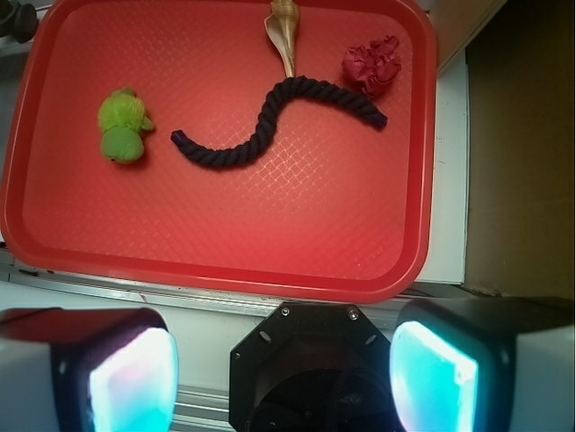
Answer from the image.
**If I'm looking through this camera, how far away is the green animal at (x=123, y=125)? Give it in mm. Digits only.**
260

**Camera distance of the spot at (x=319, y=159)? Give it in mm. Digits only.**
279

**Find the distance between the spot at (x=211, y=22) and the camera. Give it in mm. Digits only.**
291

**I want to know how far the spot at (x=13, y=220) is from the camera. Give it in mm. Digits only.**
279

